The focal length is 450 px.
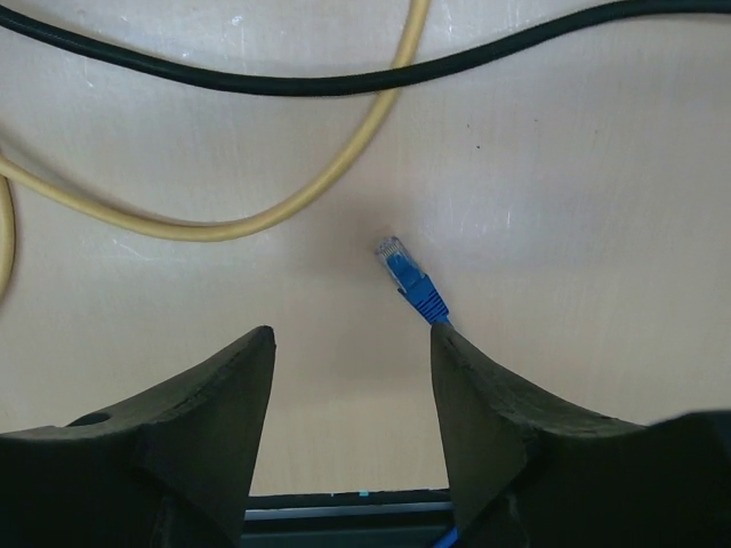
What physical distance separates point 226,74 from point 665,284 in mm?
214

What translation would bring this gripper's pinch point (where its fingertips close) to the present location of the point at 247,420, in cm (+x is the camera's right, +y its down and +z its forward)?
(-2.5, 1.7, -3.4)

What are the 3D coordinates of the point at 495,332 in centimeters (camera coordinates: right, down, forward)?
(6.2, 2.7, 21.9)

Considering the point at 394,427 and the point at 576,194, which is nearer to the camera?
the point at 576,194

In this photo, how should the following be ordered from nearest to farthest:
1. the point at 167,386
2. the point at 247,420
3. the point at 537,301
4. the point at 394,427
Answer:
the point at 167,386
the point at 247,420
the point at 537,301
the point at 394,427

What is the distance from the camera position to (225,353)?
115 millimetres

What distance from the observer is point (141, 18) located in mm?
164

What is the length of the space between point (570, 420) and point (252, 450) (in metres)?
0.083

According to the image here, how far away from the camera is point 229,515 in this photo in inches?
3.92

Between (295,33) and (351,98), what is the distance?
0.101 ft

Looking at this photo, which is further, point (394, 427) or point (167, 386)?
point (394, 427)

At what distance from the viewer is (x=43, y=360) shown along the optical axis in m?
0.217

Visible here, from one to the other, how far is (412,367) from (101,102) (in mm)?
177

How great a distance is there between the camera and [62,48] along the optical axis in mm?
163

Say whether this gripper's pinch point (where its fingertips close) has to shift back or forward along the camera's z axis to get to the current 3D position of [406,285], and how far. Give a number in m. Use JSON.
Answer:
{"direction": "forward", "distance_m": 0.049}

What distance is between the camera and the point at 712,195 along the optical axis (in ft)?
0.640

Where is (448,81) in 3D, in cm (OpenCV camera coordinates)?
(3.1, -7.6, 17.5)

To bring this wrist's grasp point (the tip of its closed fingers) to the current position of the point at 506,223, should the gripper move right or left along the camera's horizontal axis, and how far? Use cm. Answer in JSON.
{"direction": "right", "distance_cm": 6.6}

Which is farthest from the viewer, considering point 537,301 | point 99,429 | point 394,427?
point 394,427

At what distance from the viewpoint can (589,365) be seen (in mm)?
228

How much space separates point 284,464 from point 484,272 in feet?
0.491

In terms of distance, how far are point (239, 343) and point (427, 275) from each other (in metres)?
0.104

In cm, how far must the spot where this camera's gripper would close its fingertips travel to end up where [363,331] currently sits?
6.8

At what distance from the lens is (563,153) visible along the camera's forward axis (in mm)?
187

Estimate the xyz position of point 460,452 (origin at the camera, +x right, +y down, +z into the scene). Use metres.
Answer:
(0.021, 0.040, 0.103)

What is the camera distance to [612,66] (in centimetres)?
17.4

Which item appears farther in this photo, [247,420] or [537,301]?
[537,301]
